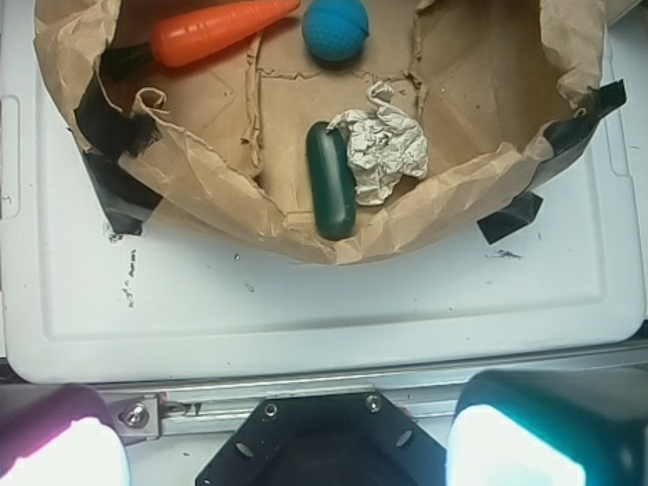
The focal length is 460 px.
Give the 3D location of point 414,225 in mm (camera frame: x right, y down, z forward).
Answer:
(33, -7, 170)

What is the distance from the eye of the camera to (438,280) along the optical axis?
292 millimetres

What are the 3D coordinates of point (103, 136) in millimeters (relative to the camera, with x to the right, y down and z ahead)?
(-83, -41, 164)

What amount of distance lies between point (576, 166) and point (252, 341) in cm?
23.8

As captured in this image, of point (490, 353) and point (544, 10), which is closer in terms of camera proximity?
point (544, 10)

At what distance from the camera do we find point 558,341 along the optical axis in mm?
296

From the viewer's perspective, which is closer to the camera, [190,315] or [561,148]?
[561,148]

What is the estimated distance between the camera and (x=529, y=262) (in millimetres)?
299

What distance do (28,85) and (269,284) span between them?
210 millimetres

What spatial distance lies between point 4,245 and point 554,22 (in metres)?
0.33

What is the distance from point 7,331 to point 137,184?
0.16 meters

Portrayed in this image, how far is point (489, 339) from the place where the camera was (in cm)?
29.2

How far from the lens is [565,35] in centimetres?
20.2

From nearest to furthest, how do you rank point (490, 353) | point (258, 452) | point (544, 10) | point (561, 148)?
point (561, 148), point (544, 10), point (258, 452), point (490, 353)

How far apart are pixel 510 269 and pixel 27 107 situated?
0.33 m

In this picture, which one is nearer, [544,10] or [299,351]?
[544,10]

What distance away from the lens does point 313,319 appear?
282 mm

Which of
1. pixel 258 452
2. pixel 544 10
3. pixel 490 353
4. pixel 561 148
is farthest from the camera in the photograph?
pixel 490 353

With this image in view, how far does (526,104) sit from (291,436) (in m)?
0.24

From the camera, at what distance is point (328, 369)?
0.923 feet

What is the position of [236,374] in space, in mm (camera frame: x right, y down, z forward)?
(-53, 81, 275)

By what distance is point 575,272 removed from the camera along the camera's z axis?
302 millimetres

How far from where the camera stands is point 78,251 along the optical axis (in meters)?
0.27
